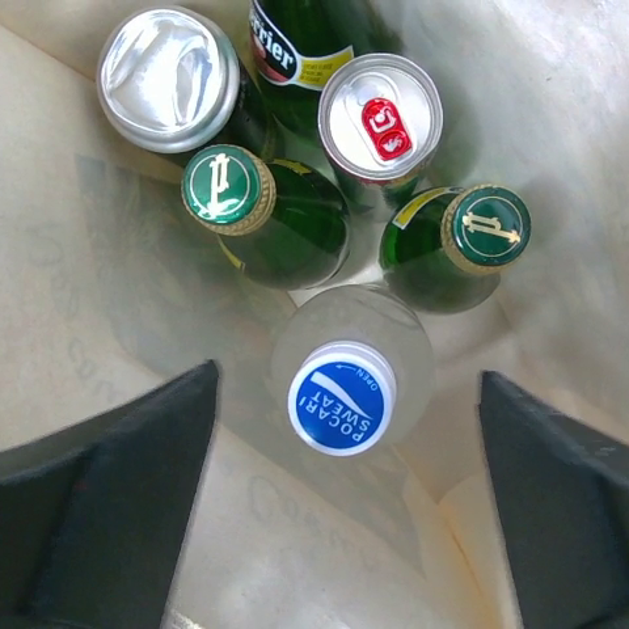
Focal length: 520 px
Which horizontal direction in the camera image points from the dark bottle at x=233, y=190 toward the white cap at x=341, y=393: right or left? Answer: right
To move the view from the white cap at x=341, y=393 over to the dark bottle at x=233, y=190, should the frame pan left or right? Answer: left
